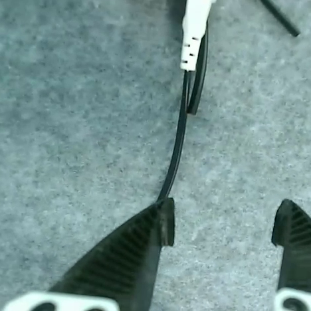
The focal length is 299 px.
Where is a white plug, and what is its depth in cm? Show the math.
Pixel: (196, 26)
Endpoints: (182, 25), (204, 32)
Apparent size = √((204 − 182)² + (32 − 25)²) = 23 px
Actual size ≈ 1.0 cm
Distance = focal length × actual size ÷ apparent size = 299 × 1.0 ÷ 23 = 13.0 cm
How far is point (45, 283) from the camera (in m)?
0.178
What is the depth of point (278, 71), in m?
0.158
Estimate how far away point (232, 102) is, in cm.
16.0
